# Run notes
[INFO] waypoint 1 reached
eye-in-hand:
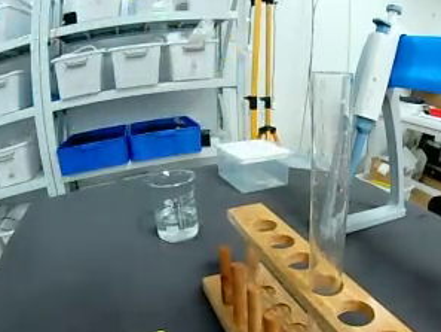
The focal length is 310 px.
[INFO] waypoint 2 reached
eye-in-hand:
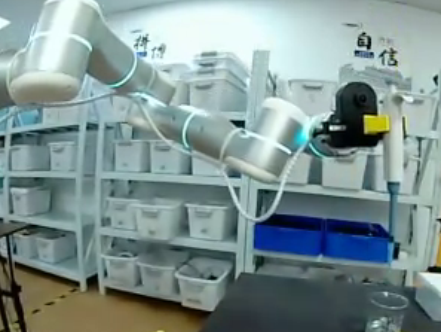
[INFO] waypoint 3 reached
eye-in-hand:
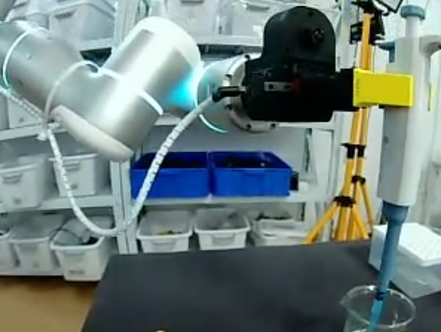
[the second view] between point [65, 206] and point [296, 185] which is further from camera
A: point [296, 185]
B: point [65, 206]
B: point [65, 206]
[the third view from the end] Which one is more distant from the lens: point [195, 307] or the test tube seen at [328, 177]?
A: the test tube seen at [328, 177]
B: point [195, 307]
B: point [195, 307]
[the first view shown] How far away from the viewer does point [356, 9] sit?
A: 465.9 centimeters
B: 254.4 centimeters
B: 254.4 centimeters
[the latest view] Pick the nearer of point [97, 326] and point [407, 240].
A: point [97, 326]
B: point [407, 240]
A: point [97, 326]
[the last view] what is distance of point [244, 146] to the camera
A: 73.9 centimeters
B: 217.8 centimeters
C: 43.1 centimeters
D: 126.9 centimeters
B: 217.8 centimeters
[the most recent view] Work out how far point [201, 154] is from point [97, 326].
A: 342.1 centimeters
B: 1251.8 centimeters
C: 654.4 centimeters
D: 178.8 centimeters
D: 178.8 centimeters
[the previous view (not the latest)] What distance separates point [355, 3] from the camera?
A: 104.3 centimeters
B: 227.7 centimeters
B: 227.7 centimeters
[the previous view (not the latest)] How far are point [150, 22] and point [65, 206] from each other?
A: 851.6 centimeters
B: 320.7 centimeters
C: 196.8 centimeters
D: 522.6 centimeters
C: 196.8 centimeters
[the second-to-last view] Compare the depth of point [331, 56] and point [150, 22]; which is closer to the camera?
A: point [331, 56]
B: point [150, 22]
A: point [331, 56]
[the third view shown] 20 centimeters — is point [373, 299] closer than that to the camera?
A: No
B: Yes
A: No
